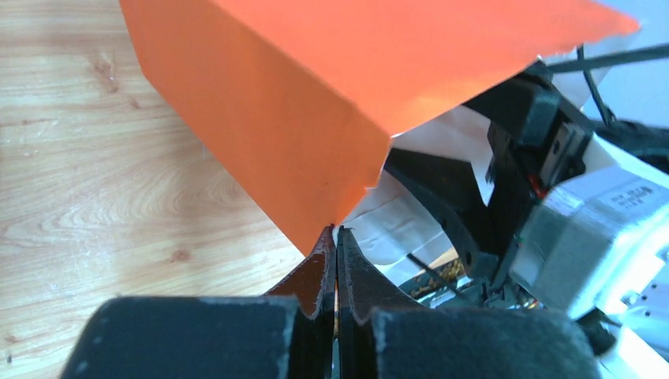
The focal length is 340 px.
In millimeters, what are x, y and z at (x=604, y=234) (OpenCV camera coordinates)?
(73, 11, 93)

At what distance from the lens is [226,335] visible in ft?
0.103

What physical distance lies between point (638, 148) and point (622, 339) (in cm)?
9.7

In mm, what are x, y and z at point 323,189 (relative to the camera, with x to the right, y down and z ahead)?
(-7, -1, 131)

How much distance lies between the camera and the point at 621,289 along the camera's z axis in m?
0.099

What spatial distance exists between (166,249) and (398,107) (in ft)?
0.945

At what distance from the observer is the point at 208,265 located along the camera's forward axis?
33.2 centimetres

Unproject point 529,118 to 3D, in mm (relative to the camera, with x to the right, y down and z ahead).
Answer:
(83, -32, 148)

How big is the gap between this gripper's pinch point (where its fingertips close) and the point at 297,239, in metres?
0.029

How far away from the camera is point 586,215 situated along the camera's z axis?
0.097 m

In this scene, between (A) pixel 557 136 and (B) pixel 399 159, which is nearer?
(A) pixel 557 136

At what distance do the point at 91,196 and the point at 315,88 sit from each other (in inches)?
10.62

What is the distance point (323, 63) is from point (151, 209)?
10.37 inches

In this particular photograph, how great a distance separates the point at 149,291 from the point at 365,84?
0.299 m

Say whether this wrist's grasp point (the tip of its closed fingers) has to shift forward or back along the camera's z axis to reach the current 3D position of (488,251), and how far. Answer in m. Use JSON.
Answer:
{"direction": "forward", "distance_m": 0.029}

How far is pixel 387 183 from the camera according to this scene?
248 mm

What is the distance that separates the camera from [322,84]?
0.105 m

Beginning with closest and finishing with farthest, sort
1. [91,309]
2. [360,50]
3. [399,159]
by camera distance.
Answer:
[360,50] < [399,159] < [91,309]

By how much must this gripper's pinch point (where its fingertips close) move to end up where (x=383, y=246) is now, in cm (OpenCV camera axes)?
(2.9, 1.7, 7.0)

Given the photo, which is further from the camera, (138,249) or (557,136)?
(138,249)

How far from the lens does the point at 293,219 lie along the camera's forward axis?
16.4cm

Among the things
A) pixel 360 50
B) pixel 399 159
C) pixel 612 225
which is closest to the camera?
pixel 612 225

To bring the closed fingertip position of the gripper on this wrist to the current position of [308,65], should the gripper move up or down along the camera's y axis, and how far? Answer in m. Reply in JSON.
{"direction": "up", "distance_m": 0.058}

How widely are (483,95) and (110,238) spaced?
0.309m

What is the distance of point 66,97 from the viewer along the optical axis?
0.896 feet

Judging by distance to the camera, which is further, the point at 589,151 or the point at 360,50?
the point at 589,151

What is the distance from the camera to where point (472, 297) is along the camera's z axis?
0.523m
